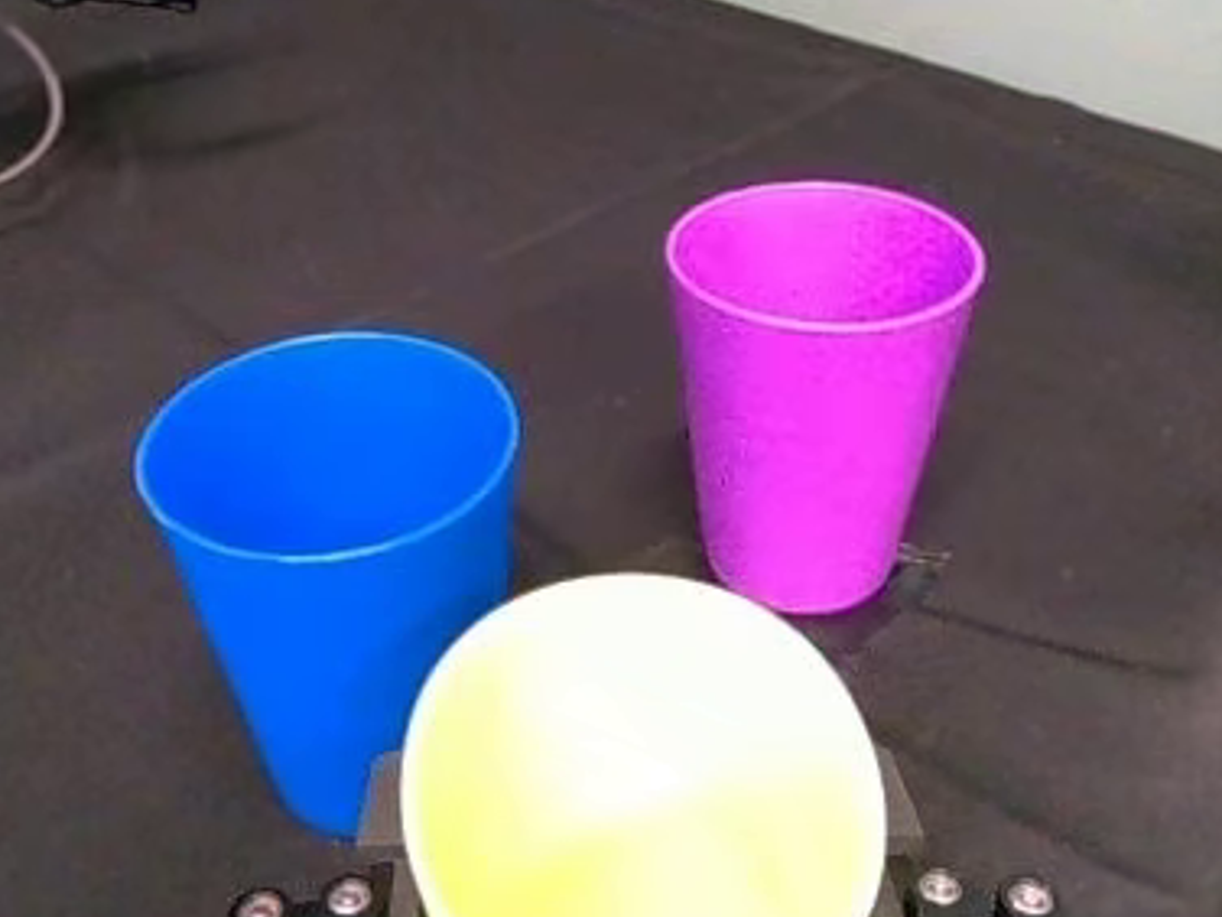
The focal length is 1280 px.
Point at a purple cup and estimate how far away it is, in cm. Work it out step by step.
Location: (823, 297)
Endpoints: (825, 183), (825, 612)
Size in the image = 612 − 183 = 429 px
True size ≈ 9.7 cm
Distance = focal length × true size / size in the image = 1280 × 9.7 / 429 = 28.9 cm
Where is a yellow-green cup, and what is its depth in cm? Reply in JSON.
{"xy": [593, 697], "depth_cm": 17.8}
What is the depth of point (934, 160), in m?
0.484
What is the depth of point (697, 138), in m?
0.508
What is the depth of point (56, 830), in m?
0.249
